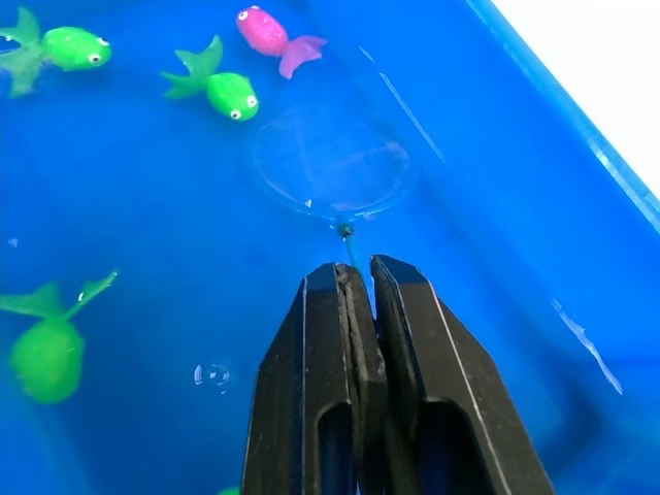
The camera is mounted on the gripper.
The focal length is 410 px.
**how far between the pink fish at pixel (270,34) and the spot at pixel (37,74)
Answer in mm.**
96

**At which pixel can you see a green fish, and how far away, in mm?**
(224,87), 159 mm

**What distance separates the spot at pixel (324,128) from the camera, in mm?**
172

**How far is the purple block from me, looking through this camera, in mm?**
Can't see any purple block

